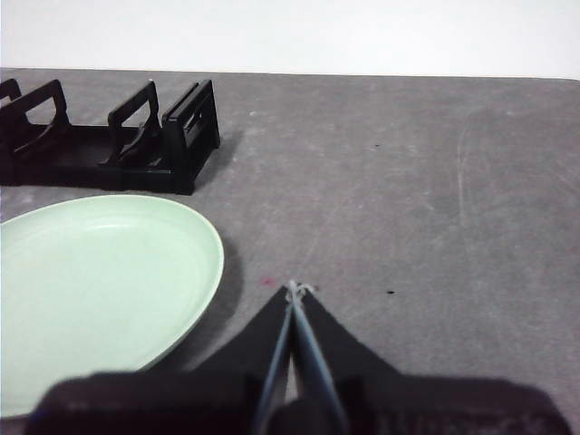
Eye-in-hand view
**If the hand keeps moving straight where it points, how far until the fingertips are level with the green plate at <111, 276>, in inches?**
It's 6.1 inches.

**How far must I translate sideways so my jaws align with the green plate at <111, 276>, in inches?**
Around 5.5 inches left.

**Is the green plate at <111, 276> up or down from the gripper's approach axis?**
It's down.

